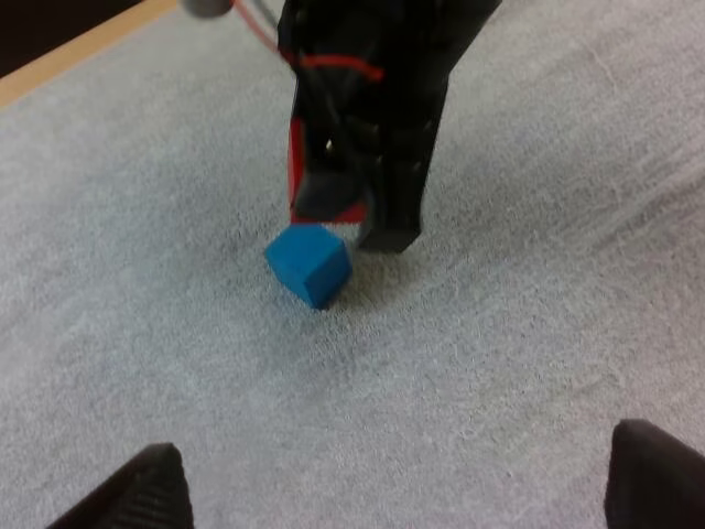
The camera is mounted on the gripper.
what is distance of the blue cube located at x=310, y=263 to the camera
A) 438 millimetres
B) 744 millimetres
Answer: A
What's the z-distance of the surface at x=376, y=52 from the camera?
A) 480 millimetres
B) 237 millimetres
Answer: B
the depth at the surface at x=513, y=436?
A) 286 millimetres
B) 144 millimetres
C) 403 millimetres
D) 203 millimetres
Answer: C
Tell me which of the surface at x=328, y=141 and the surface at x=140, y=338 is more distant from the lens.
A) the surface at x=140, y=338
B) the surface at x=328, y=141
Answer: A
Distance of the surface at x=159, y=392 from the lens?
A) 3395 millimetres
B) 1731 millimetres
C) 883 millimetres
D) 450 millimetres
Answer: D
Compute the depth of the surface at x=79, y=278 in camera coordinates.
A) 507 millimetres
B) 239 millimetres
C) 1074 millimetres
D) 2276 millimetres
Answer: A
